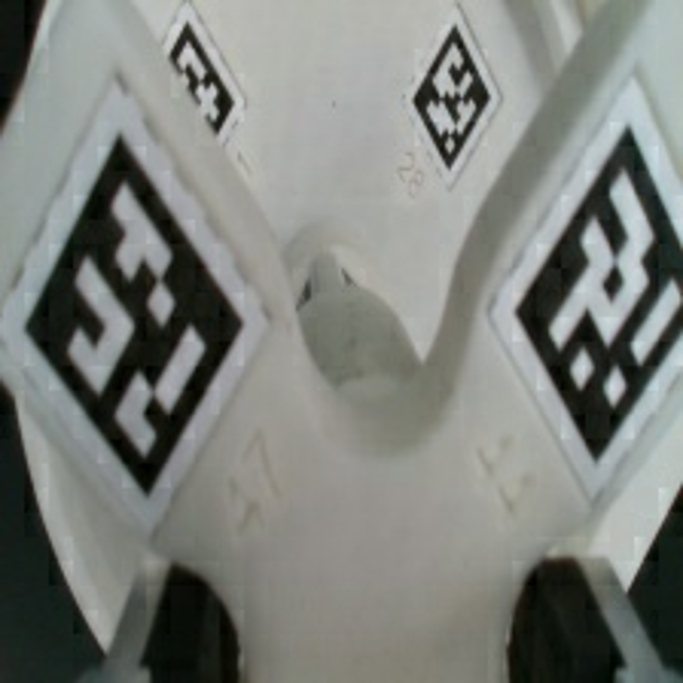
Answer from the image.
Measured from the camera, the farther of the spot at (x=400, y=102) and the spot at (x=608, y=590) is the spot at (x=400, y=102).
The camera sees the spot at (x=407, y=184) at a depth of 0.17 metres.
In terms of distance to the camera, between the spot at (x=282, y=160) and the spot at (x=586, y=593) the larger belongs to the spot at (x=282, y=160).
